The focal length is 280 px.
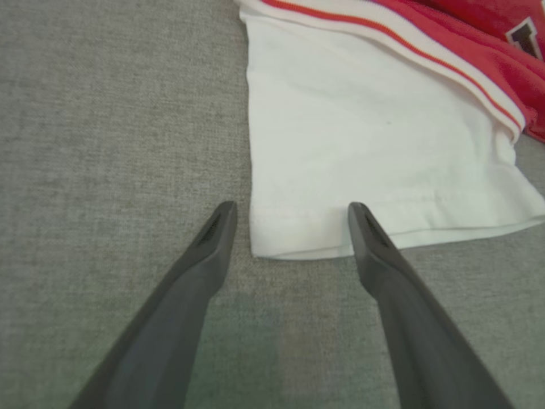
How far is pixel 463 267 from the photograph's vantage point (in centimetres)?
11.5

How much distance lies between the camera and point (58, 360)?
7.9 cm

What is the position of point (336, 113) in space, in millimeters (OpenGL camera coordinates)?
(28, 40, -118)

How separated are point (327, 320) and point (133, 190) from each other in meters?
0.081

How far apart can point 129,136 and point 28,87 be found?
40 millimetres

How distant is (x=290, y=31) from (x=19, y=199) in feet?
0.403

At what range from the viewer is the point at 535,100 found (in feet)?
0.436

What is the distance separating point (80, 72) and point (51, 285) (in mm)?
76

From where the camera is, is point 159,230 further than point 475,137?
No

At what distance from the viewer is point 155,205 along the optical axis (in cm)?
9.5

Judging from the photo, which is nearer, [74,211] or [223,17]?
[74,211]

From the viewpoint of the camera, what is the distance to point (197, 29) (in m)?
0.120

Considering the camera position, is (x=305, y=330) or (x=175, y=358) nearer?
(x=175, y=358)

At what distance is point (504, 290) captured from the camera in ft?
0.385

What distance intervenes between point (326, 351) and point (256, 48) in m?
0.125

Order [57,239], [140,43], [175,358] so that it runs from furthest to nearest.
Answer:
1. [140,43]
2. [57,239]
3. [175,358]

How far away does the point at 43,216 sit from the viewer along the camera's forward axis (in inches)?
3.43

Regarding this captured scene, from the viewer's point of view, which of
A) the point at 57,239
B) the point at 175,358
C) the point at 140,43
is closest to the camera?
the point at 175,358

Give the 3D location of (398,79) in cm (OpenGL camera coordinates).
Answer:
(6.0, 5.9, -12.6)

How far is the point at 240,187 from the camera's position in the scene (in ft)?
0.338

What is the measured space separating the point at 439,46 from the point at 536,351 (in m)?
0.149

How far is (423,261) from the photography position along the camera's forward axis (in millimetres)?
112

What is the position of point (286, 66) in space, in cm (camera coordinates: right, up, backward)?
(0.7, 6.1, -11.9)
